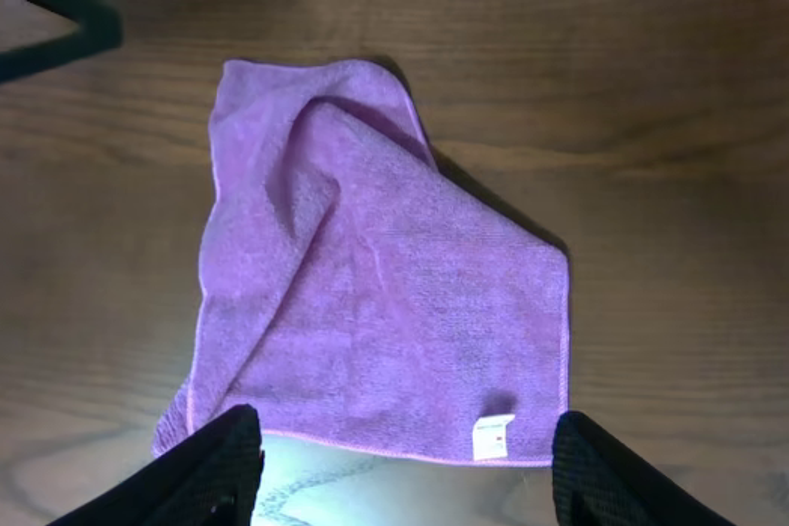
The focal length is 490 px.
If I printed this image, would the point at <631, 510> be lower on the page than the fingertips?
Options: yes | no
yes

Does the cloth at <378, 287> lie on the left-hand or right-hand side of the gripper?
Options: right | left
left

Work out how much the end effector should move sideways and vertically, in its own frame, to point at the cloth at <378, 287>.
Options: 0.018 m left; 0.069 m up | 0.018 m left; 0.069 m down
0.018 m left; 0.069 m down

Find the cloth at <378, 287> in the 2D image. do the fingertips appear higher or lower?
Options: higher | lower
lower

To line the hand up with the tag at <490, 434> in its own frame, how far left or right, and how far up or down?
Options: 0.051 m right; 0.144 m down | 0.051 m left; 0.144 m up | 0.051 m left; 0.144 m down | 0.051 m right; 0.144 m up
0.051 m right; 0.144 m down

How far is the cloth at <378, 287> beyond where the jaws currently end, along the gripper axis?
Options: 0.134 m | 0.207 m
0.207 m

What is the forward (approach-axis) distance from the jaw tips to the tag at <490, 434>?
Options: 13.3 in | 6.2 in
6.2 in

